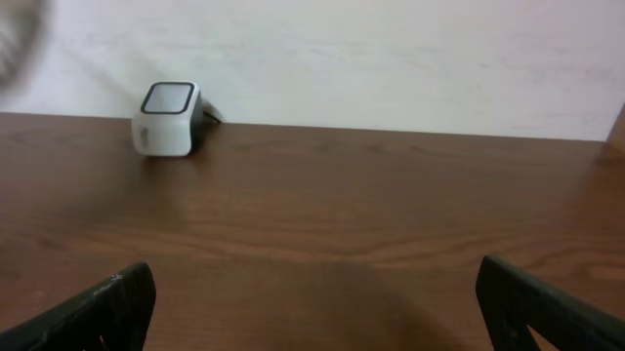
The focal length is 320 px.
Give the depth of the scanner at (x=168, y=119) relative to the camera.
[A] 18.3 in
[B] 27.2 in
[A]
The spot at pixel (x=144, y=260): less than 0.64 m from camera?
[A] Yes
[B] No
[A]
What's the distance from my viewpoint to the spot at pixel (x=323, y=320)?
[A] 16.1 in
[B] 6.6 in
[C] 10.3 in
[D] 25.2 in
[C]
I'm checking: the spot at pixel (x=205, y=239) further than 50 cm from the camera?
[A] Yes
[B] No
[B]
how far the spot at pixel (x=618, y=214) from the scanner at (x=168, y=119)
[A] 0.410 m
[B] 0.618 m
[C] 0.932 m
[B]
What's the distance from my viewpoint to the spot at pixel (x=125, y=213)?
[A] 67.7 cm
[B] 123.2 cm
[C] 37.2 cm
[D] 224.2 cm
[C]
